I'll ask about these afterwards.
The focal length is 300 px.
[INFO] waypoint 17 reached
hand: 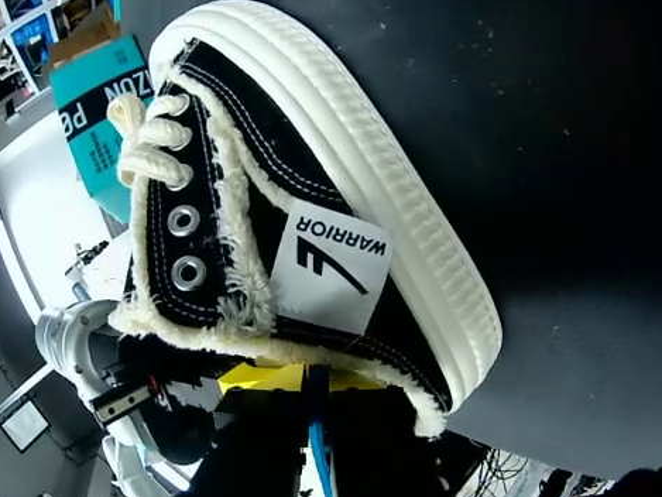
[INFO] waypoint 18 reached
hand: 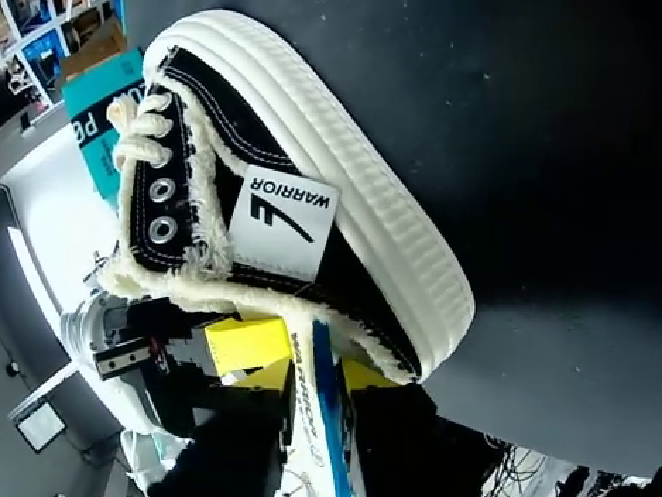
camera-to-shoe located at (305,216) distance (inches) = 4.3
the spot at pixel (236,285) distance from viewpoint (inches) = 3.8
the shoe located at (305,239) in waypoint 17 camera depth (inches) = 3.7
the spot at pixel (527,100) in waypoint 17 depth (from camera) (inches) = 2.5
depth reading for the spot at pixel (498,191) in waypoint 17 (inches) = 3.4
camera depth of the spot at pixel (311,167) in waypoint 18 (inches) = 4.5
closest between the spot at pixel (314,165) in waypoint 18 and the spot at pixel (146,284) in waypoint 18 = spot at pixel (146,284) in waypoint 18
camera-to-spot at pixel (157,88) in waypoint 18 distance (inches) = 4.6
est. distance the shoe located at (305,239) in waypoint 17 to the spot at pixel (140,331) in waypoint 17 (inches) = 2.6
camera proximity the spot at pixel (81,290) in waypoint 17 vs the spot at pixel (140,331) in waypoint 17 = spot at pixel (140,331) in waypoint 17
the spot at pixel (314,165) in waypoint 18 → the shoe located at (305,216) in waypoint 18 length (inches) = 0.9
